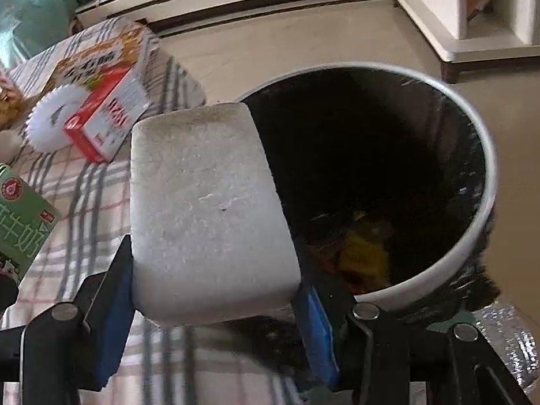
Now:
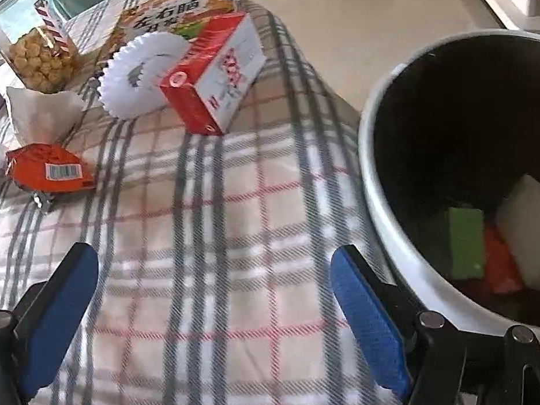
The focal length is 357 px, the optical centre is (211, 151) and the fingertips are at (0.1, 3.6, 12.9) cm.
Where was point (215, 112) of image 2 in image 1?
[101, 146]
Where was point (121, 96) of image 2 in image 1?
[42, 135]
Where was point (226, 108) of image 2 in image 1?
[111, 142]
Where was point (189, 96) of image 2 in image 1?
[79, 135]
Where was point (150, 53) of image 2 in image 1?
[66, 101]
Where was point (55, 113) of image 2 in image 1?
out of view
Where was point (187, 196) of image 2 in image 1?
[78, 207]
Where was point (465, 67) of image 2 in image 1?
[313, 96]
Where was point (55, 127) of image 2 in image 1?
out of view
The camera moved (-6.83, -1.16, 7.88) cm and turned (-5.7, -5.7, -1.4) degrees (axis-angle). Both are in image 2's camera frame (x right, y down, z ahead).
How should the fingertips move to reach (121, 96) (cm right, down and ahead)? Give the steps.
In image 1: (42, 135)
Lens distortion: too large to triangulate
Estimated depth ≈ 27.0 cm
Right of the camera ≈ -7.0 cm
Down from the camera ≈ -4.3 cm
From the fingertips = (right, down, depth) - fingertips = (-7.0, -4.3, 27.0) - (0.1, 3.6, 12.9) = (-7.1, -7.9, 14.1) cm
Between the fingers? no
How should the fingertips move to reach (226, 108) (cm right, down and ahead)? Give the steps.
In image 1: (111, 142)
Lens distortion: small
With the camera's turn undone = (111, 142) rotated by (5.7, 5.7, 1.4) degrees = (148, 105)
Shift in x = 148 - 226 = -78 px
Pixels from centre = 148 - 211 = -63 px
Depth = (focal length × move right - pixels from centre × move ahead) / shift = (357 × (-6.83) - (-63) × 7.88) / (-78) = (-2438.31 - (-496.44)) / (-78) = -1941.87 / (-78) = 24.9 cm
Right of the camera = (x - centre x) × depth / focal length = (226 - 211) × 24.9 / 357 = 1.0 cm
Down from the camera = (y - centre y) × depth / focal length = (108 - 151) × 24.9 / 357 = -3.0 cm
From the fingertips = (right, down, depth) - fingertips = (1.0, -3.0, 24.9) - (0.1, 3.6, 12.9) = (0.9, -6.6, 12.0) cm
Between the fingers? no
